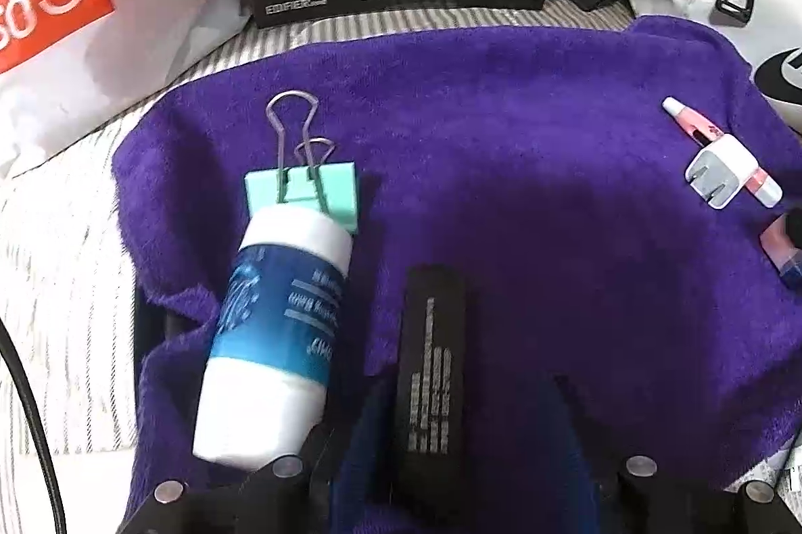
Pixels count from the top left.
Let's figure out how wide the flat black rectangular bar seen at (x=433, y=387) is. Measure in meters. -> 0.020
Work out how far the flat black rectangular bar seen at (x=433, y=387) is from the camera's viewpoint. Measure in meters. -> 0.119
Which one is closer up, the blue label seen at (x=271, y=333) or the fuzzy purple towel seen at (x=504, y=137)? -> blue label
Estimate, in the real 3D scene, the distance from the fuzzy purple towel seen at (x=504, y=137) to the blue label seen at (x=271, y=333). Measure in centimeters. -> 13.5
